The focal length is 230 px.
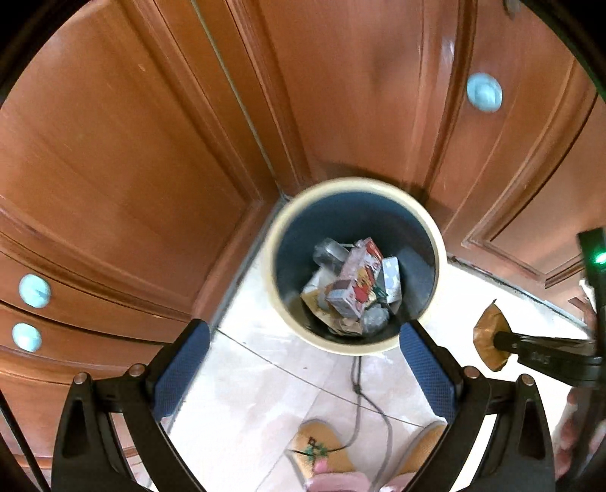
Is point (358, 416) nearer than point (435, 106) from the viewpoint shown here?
No

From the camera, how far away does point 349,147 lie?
1.093 ft

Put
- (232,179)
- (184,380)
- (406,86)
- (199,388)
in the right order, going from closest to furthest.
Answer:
(184,380)
(406,86)
(232,179)
(199,388)

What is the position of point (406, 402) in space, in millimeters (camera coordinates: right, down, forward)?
(206, 285, 361)

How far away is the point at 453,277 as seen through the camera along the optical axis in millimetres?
427

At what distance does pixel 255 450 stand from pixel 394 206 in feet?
1.837

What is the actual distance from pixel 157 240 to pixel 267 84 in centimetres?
25.4

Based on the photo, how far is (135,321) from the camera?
23.3 cm

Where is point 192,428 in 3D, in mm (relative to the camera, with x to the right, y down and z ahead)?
(-272, 427, 419)

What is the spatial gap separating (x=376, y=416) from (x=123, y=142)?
56.7cm

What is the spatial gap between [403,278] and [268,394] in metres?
0.359

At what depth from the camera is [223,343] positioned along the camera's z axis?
48.8cm

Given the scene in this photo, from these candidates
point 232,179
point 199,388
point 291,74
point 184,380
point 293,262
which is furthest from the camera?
point 199,388

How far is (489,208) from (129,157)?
460 millimetres

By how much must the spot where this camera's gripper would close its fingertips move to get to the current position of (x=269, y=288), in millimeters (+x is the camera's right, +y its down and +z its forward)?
(-39, 4, 148)

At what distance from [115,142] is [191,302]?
251mm

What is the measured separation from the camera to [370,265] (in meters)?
0.382

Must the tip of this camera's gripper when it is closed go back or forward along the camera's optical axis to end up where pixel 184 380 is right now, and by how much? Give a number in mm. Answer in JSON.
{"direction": "back", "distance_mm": 52}

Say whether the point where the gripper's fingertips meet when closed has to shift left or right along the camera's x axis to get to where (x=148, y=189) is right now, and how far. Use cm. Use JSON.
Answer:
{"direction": "left", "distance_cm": 16.2}

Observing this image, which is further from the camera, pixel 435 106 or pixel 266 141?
pixel 266 141

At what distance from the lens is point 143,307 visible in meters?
0.241

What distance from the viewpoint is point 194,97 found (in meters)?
0.198

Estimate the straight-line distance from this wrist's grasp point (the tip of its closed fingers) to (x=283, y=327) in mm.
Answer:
367

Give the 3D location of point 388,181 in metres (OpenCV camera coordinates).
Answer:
(0.142, -0.123, 0.352)

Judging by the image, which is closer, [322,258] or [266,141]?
[266,141]

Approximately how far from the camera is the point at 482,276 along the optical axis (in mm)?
406

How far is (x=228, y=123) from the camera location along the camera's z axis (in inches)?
10.39
